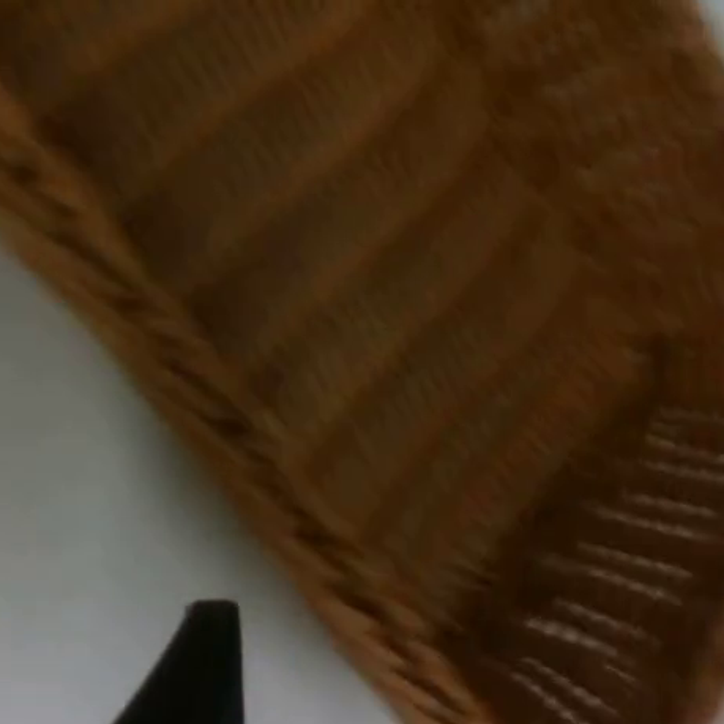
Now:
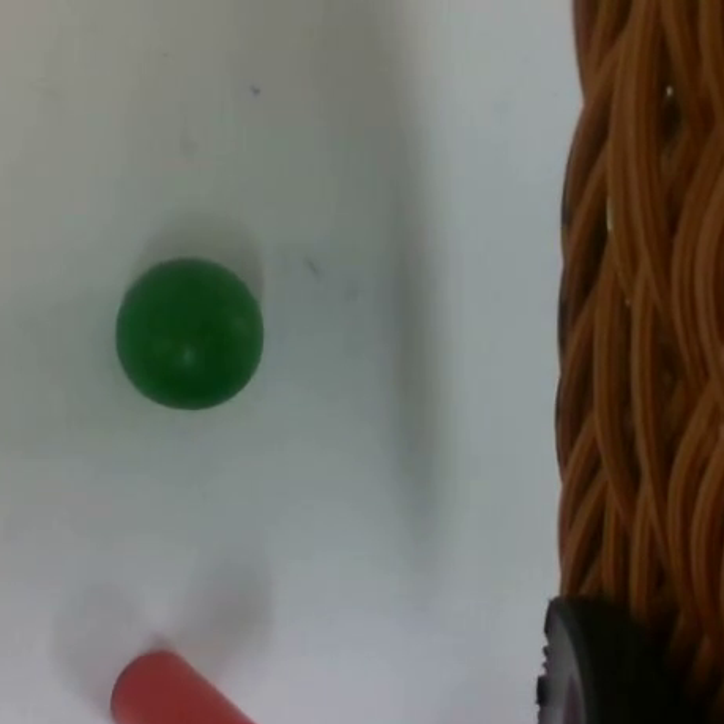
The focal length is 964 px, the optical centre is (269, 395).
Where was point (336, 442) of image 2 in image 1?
out of view
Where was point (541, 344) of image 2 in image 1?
out of view
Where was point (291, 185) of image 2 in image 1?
out of view
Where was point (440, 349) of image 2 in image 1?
out of view
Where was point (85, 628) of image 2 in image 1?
out of view
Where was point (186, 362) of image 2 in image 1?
out of view
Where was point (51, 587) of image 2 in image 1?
out of view
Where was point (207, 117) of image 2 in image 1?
out of view
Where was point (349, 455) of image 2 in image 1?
out of view
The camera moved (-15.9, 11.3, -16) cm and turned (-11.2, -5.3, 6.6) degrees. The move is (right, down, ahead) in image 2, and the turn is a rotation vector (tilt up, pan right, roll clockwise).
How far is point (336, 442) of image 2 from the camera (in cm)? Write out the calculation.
Same point in image 1: out of view, so can't triangulate
Estimated depth: about 33.9 cm
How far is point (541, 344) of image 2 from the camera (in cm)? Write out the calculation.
Same point in image 1: out of view, so can't triangulate
Estimated depth: about 37.7 cm
